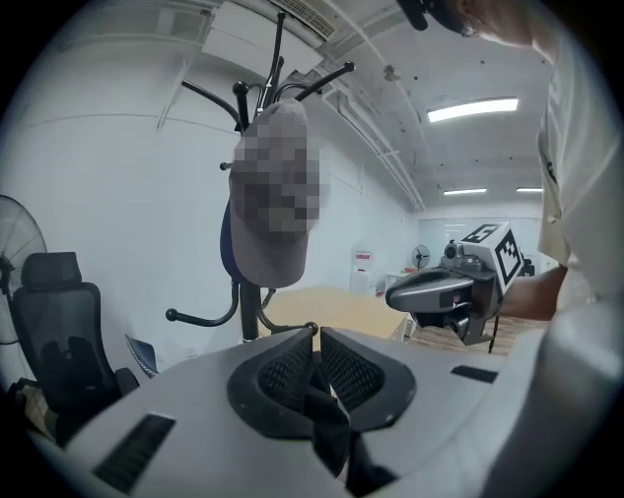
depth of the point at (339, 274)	2.004 m
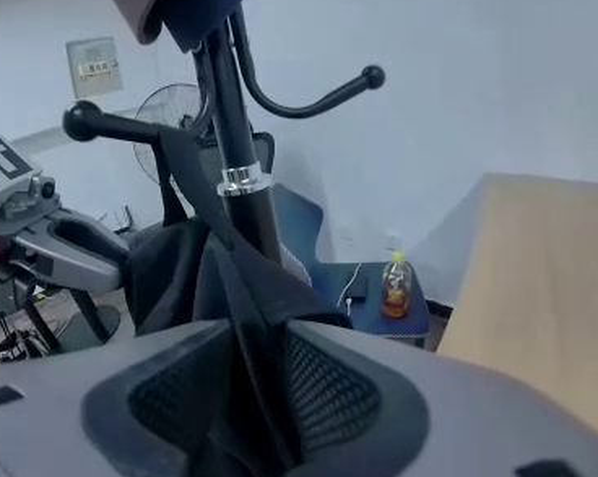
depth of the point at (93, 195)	1.789 m
